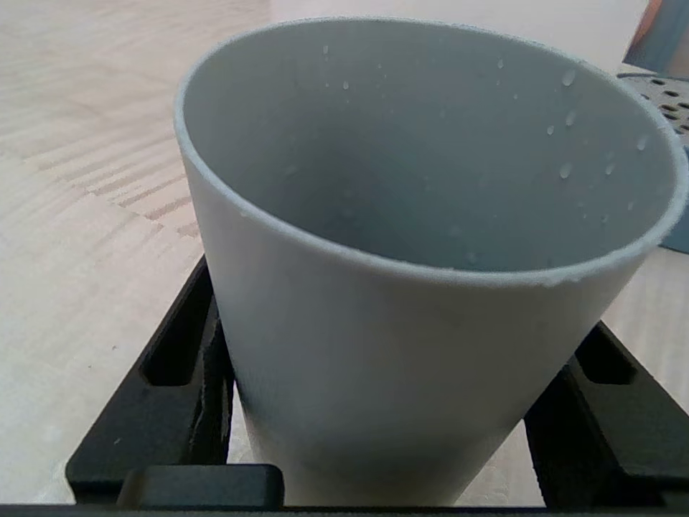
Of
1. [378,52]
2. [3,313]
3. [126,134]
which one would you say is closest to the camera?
[378,52]

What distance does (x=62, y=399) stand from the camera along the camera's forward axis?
0.566 ft

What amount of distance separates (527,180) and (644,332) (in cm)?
14.9

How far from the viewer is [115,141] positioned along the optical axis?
33.9 cm

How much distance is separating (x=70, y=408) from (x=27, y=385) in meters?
0.023

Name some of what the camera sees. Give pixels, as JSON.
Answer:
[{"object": "cup", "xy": [424, 236]}]

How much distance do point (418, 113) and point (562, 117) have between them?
0.114 feet

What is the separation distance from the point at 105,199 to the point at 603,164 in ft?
0.898

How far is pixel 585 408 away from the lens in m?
0.085

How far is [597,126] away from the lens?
9.6 cm

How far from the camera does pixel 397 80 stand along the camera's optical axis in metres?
0.118

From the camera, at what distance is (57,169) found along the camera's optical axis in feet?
1.004

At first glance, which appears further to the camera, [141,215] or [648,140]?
[141,215]

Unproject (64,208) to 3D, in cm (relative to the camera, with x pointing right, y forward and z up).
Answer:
(-16.8, 27.3, 3.0)

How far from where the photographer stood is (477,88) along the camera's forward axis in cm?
11.4

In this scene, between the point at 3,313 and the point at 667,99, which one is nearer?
the point at 3,313

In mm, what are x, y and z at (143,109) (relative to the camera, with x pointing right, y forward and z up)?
(-165, 379, 122)

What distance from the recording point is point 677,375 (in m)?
0.201
